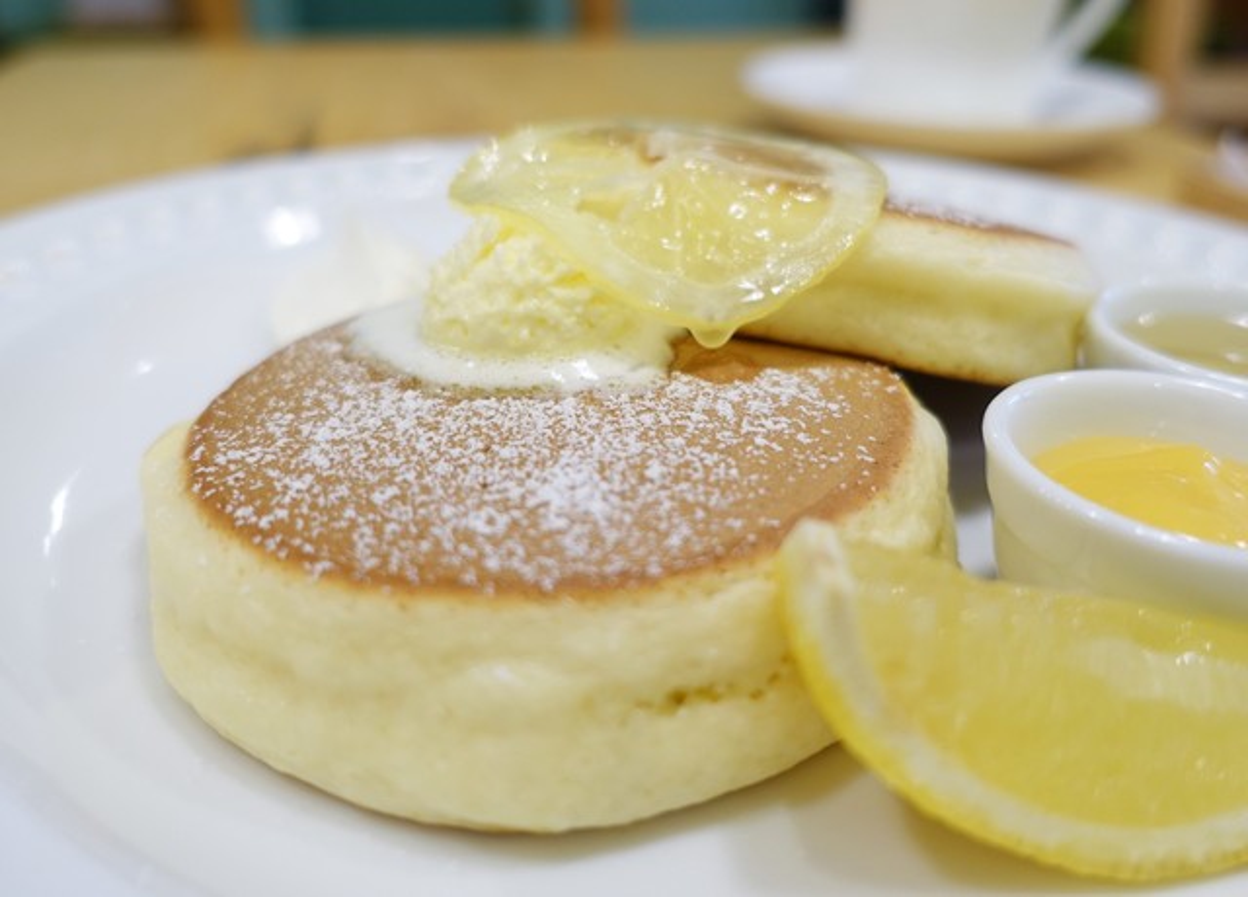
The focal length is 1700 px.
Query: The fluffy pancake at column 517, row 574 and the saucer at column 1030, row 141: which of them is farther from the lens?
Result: saucer
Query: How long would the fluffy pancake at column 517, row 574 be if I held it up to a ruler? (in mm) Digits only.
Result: 105
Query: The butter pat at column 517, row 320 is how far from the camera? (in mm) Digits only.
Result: 259
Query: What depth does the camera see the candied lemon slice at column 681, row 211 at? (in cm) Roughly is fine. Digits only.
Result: 26
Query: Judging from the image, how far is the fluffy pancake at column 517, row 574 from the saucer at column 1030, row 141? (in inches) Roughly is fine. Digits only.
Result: 12
